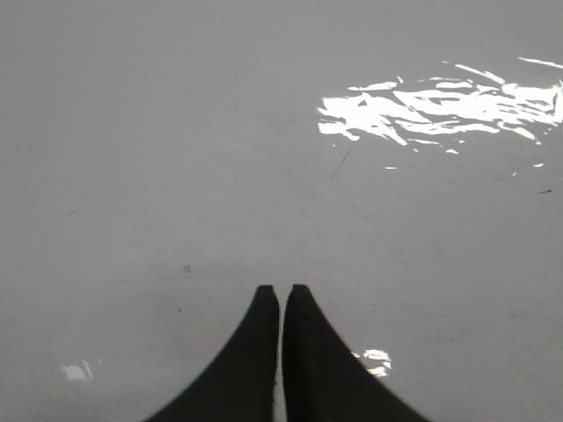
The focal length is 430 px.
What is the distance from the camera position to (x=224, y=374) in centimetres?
7.3

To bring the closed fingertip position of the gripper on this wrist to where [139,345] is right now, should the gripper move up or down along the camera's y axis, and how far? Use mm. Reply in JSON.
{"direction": "down", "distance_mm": 31}

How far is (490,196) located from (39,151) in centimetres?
21.1

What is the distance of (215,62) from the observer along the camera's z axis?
0.725 ft

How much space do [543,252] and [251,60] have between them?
0.523ft

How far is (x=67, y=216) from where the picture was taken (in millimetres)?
203

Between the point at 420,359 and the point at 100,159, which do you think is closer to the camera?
the point at 420,359

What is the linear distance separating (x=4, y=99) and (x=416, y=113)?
20.5 cm

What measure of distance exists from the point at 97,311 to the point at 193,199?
0.063 m

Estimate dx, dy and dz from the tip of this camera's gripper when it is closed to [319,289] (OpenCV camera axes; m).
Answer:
(0.016, 0.008, 0.067)

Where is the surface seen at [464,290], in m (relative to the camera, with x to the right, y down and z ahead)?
(0.075, 0.040, 0.179)

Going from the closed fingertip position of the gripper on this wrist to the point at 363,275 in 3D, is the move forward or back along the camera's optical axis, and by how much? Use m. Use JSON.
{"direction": "forward", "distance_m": 0.067}

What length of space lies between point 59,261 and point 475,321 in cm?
18.0

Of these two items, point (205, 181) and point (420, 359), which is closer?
point (420, 359)

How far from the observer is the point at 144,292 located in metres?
0.190

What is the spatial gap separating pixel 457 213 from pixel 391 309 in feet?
0.168

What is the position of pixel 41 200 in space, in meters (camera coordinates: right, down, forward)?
(-0.113, 0.004, 0.206)

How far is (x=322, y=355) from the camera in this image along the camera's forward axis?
80 millimetres

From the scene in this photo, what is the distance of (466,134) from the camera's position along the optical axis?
20.3 centimetres

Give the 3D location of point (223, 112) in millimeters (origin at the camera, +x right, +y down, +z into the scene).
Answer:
(-29, -39, 213)

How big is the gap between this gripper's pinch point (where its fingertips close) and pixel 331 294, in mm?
70

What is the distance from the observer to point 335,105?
21.0 cm

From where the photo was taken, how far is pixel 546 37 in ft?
0.711

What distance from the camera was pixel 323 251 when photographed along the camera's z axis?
18.8 centimetres

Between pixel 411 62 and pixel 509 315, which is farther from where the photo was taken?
pixel 411 62
